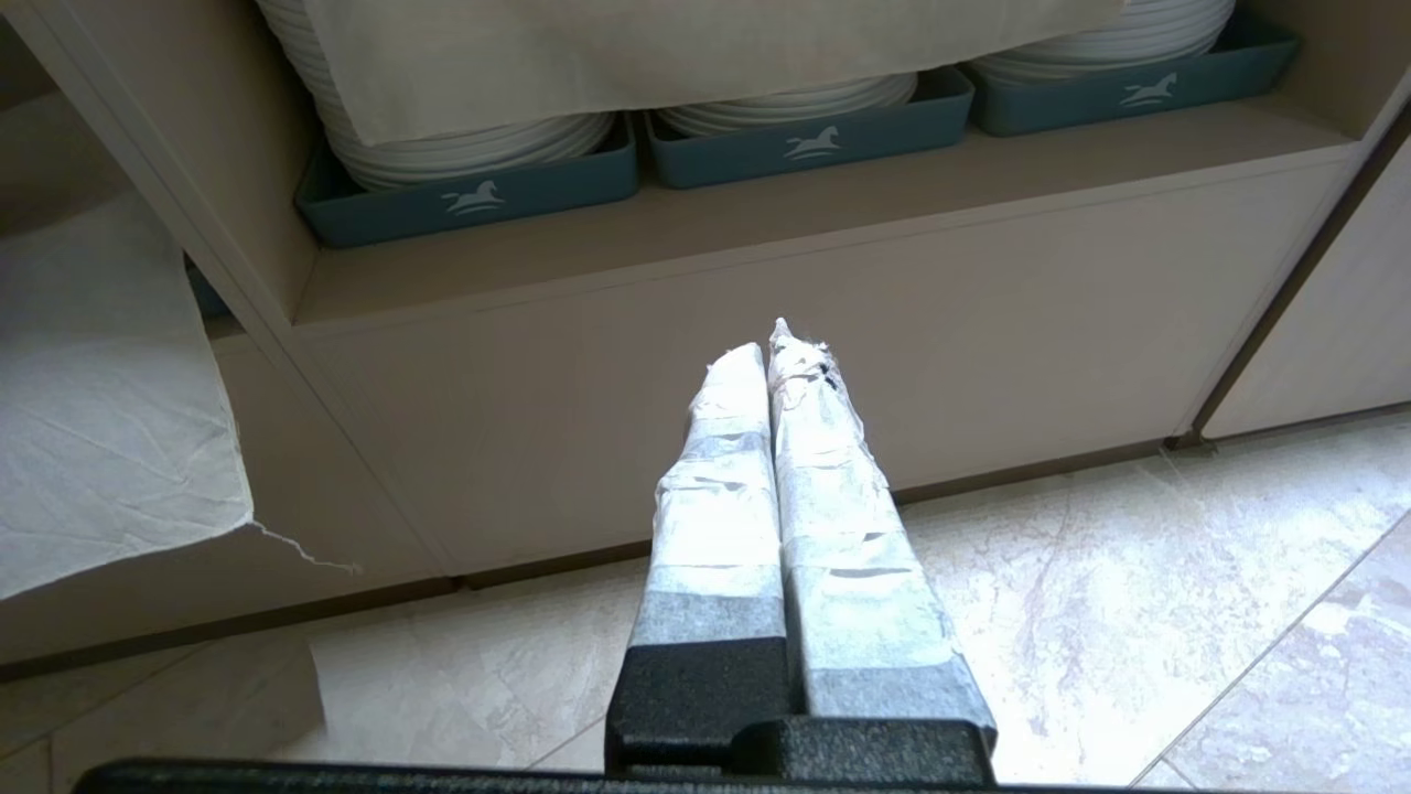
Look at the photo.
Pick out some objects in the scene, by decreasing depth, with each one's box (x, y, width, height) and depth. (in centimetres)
- wooden cabinet: [6, 0, 1405, 581]; 57.0 cm
- blue plastic tray: [967, 11, 333, 125]; 55.2 cm
- blue plastic tray: [646, 67, 328, 122]; 54.8 cm
- white plate stack: [657, 73, 260, 64]; 54.3 cm
- blue plastic tray: [295, 115, 343, 133]; 52.8 cm
- white plate stack: [971, 0, 264, 84]; 52.5 cm
- white plate stack: [258, 0, 355, 190]; 52.1 cm
- beige cloth: [0, 193, 252, 405]; 49.2 cm
- blue plastic tray: [185, 258, 46, 62]; 49.1 cm
- beige cloth: [303, 0, 821, 144]; 46.5 cm

